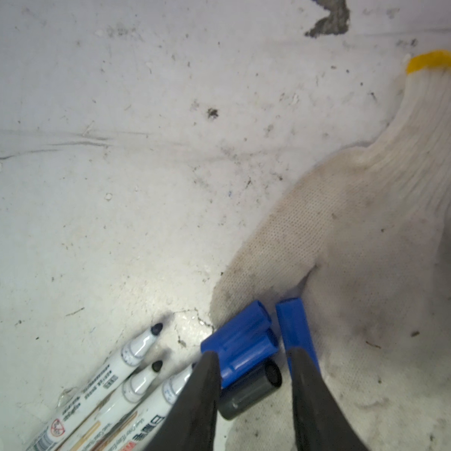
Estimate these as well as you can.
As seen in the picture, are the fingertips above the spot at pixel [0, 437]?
yep

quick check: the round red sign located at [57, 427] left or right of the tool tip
left

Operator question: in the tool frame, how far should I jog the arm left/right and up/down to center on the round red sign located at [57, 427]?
10.4 cm to the left, 7.0 cm down

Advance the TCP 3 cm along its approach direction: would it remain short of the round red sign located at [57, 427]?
nope

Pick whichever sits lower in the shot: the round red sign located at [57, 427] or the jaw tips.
the round red sign located at [57, 427]

